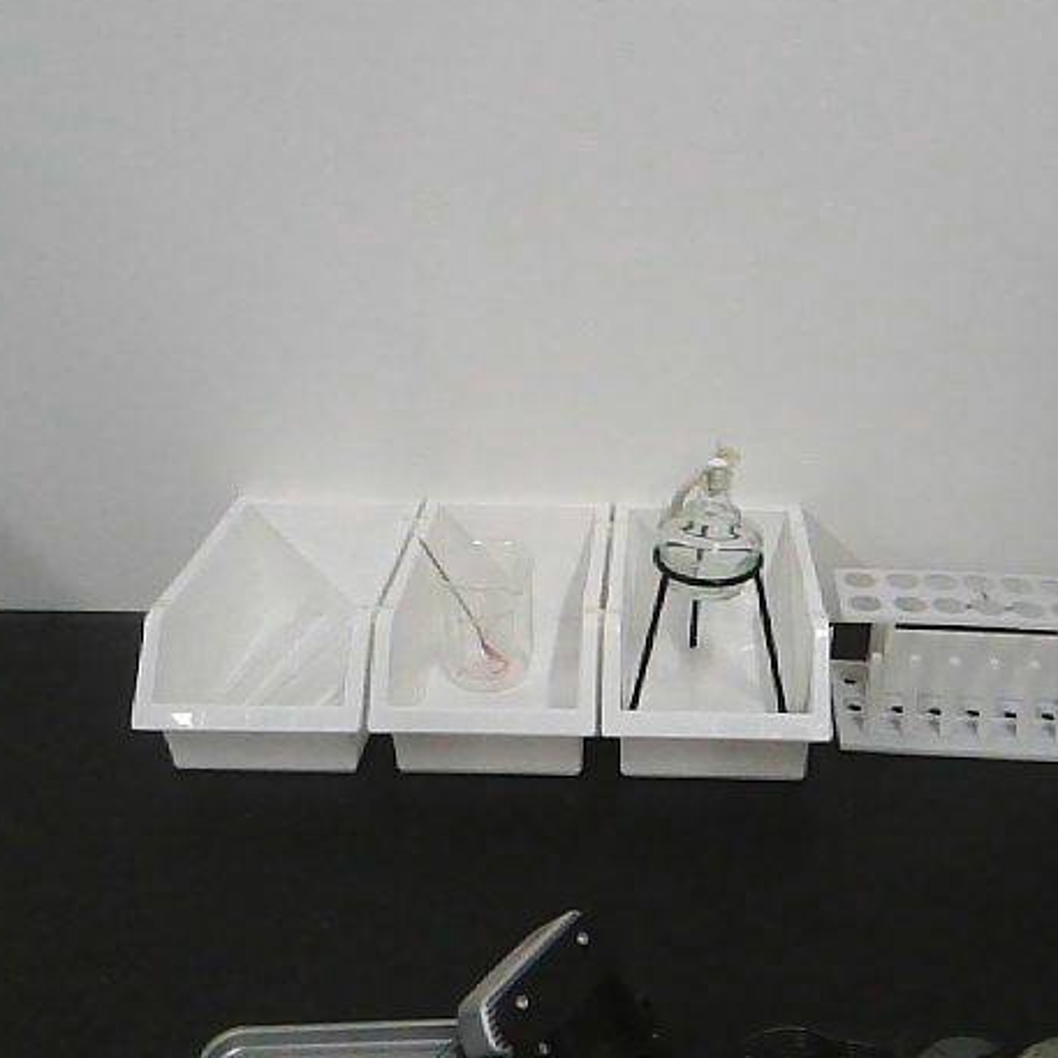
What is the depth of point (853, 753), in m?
0.83
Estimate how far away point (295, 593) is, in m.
0.98
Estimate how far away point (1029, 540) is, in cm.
95.5
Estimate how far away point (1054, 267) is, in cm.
86.6
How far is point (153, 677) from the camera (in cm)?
78.7
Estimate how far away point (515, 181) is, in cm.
84.6
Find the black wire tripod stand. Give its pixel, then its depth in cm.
(755, 577), 95.7 cm
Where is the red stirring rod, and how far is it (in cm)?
(496, 654), 92.3 cm
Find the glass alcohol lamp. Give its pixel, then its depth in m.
(709, 533), 0.861 m
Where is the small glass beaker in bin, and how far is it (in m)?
(491, 584), 0.963 m
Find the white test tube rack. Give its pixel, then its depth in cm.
(973, 663), 86.1 cm
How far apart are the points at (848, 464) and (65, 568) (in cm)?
68.1
